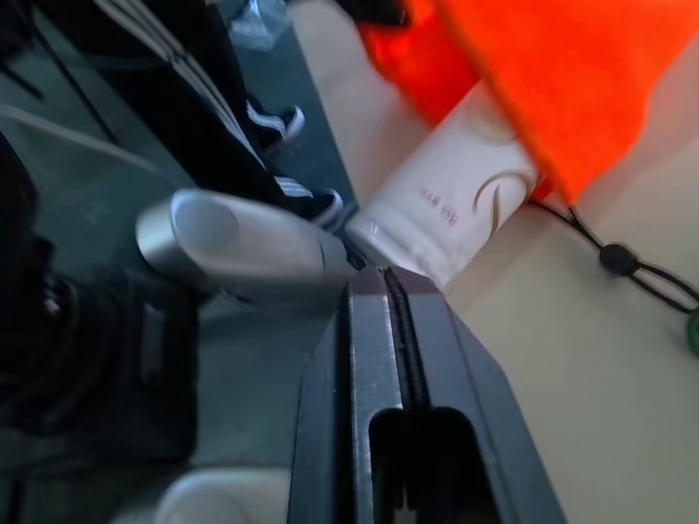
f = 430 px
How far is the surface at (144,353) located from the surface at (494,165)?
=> 9.2 inches
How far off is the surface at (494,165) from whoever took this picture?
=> 6.6 inches
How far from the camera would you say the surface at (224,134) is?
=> 33.2 inches
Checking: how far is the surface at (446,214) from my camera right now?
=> 6.6 inches
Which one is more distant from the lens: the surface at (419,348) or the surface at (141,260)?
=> the surface at (141,260)
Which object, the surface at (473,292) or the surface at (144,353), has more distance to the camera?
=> the surface at (144,353)
